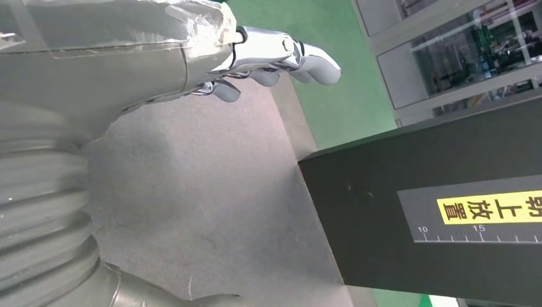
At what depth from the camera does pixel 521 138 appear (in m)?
0.167

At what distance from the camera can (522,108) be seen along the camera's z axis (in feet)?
0.536

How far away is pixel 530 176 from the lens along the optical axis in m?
0.169

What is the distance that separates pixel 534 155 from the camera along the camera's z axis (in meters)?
0.165

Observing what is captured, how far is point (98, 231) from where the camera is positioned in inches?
5.81
